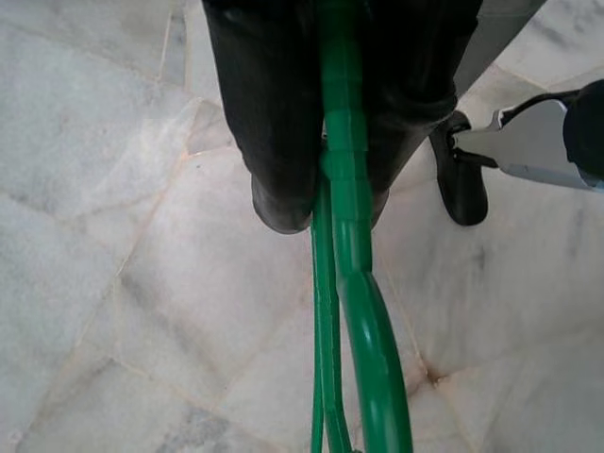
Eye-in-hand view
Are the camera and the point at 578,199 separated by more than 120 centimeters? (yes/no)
no
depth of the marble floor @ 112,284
59.7 centimeters
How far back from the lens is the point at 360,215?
6.0 centimeters
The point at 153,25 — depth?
61.3 centimeters
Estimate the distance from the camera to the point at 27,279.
59.8 centimeters
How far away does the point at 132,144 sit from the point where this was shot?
60.6 centimeters
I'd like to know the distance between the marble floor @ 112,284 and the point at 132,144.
22.8 centimeters
